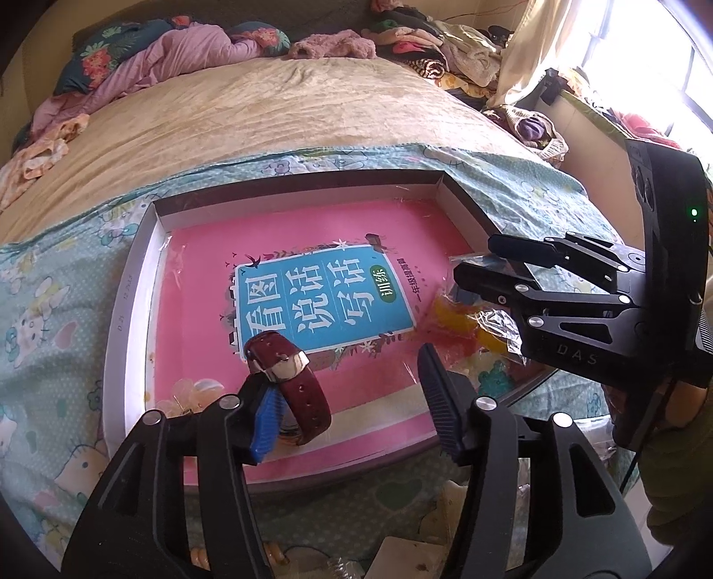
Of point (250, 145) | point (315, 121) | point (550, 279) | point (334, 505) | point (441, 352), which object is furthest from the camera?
point (315, 121)

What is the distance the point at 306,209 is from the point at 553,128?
165.6 cm

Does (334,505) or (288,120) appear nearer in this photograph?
(334,505)

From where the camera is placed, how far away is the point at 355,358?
17.3cm

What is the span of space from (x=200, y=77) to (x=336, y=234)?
3.388ft

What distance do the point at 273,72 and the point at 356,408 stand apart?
97.5 cm

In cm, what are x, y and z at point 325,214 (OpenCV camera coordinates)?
(-2.9, -6.6, 25.3)

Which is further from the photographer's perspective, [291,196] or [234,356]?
[291,196]

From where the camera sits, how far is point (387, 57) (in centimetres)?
115.6

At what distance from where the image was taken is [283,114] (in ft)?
1.37

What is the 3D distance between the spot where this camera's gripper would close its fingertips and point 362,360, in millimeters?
44

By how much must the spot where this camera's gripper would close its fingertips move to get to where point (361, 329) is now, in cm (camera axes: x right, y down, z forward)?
(0.3, -0.4, 5.4)

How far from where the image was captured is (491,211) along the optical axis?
0.30 metres

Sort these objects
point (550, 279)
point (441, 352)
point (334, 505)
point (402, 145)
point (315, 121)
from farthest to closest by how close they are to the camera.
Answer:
1. point (315, 121)
2. point (402, 145)
3. point (550, 279)
4. point (441, 352)
5. point (334, 505)

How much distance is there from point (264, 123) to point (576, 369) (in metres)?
0.50

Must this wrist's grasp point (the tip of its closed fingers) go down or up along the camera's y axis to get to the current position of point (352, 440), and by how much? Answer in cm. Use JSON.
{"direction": "down", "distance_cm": 5.4}

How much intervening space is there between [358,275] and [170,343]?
15.0 cm

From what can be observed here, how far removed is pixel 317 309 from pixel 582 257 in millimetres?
189

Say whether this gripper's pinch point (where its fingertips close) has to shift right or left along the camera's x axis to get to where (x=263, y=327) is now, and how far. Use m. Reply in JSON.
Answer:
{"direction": "left", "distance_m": 0.062}

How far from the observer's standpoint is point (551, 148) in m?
1.06

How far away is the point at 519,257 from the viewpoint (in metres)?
0.17

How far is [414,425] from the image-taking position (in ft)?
0.49

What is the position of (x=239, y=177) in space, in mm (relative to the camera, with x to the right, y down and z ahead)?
(-132, -122, 276)

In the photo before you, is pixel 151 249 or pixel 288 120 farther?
pixel 288 120

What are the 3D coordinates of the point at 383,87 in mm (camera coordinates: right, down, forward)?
(77, -562, 636)

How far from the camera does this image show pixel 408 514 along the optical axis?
4.62 inches

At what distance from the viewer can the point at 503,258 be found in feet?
0.60
